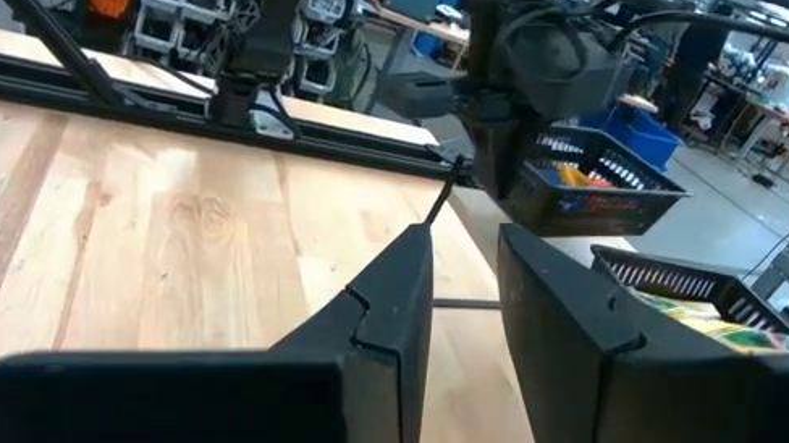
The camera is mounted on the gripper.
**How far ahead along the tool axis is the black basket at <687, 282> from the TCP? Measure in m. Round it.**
0.26 m.

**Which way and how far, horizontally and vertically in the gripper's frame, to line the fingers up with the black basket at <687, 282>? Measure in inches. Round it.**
Right 8 in and down 7 in.

